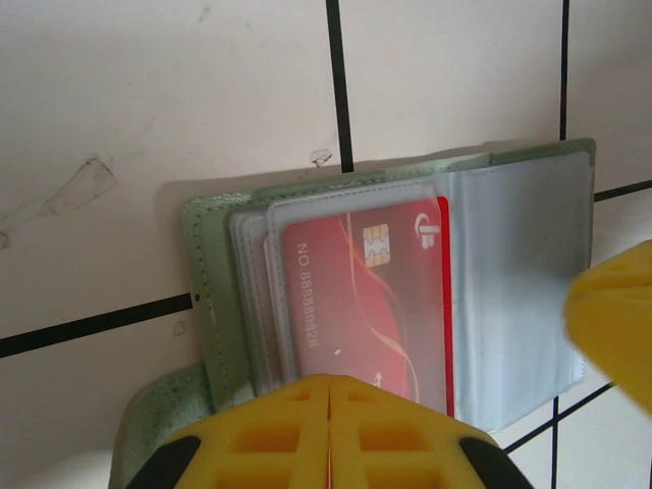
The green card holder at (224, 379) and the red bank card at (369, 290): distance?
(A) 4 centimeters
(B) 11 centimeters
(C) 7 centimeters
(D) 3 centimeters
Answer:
(A)
